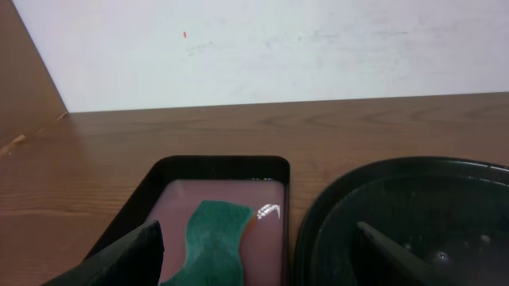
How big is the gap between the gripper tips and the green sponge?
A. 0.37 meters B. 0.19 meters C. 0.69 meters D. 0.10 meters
B. 0.19 meters

